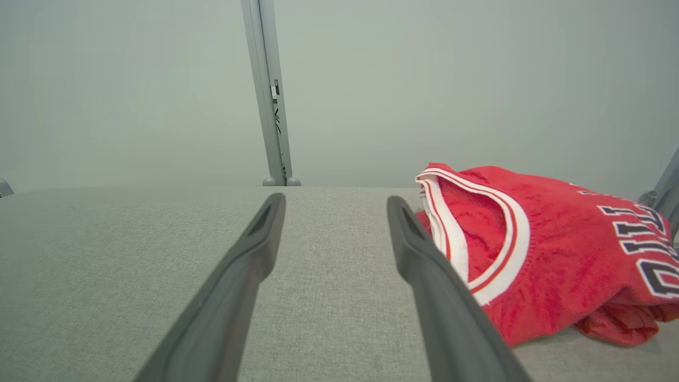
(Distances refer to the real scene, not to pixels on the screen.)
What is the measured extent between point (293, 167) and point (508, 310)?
63.0 cm

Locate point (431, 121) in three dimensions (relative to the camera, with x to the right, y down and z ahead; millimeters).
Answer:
(229, -170, 649)

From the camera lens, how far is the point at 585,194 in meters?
0.231

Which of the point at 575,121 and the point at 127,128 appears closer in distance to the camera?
the point at 575,121

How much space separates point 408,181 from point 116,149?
85.6 centimetres

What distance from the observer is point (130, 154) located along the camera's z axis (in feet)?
2.490

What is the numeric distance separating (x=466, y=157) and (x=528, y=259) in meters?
0.539

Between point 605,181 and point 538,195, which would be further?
point 605,181

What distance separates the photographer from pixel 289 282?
0.806ft

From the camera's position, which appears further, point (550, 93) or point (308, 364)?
point (550, 93)

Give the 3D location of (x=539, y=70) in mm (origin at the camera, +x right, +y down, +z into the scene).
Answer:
(452, -268, 574)

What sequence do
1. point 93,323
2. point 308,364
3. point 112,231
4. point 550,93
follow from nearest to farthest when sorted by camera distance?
point 308,364 → point 93,323 → point 112,231 → point 550,93

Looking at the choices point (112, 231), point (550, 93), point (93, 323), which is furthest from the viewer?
point (550, 93)

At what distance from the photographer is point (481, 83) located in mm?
597

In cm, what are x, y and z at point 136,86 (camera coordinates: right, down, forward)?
(-52.3, -26.8, 66.1)

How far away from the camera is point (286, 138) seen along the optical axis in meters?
0.702

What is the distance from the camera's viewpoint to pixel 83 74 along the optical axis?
65.4 centimetres

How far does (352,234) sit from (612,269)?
0.734ft

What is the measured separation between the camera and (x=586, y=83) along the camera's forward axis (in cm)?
57.7

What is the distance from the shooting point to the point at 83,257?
0.280 m

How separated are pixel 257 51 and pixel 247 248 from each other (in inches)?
25.42

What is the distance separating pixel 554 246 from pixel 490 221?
49mm

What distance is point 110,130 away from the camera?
727 millimetres
